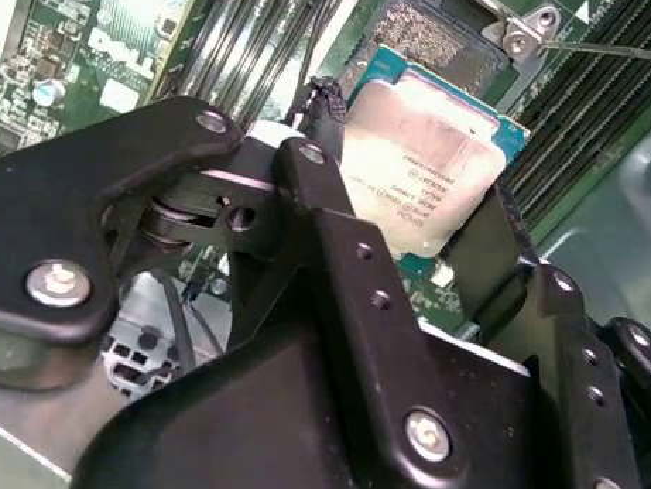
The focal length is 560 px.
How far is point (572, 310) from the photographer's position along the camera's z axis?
0.369ft

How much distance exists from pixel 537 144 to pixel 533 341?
13.6cm

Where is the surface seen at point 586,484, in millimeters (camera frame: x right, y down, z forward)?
(33, 30, 70)

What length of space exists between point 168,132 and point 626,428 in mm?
89

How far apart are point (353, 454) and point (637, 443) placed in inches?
2.74

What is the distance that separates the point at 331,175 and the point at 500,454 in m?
0.058

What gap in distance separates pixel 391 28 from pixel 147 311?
0.668 feet

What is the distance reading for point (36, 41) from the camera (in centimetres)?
21.8

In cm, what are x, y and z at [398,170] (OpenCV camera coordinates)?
(1.9, -2.0, 14.5)

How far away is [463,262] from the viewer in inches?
5.94

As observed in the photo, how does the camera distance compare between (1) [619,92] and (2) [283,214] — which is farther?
(1) [619,92]

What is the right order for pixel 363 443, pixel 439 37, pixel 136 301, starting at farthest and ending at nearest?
pixel 136 301 → pixel 439 37 → pixel 363 443

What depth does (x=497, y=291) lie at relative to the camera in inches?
5.21

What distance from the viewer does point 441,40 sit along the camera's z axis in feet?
0.647

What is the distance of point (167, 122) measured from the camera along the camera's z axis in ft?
0.334

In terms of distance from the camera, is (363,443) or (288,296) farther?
(288,296)

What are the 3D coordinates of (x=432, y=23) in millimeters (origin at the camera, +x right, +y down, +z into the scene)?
(39, -80, 194)

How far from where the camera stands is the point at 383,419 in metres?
0.064

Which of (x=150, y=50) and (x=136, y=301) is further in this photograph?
(x=136, y=301)

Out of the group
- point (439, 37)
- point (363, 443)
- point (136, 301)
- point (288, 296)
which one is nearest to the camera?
point (363, 443)

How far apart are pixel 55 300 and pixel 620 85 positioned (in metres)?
0.205

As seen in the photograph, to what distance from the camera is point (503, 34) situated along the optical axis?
0.194 m

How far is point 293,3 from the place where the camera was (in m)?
0.197
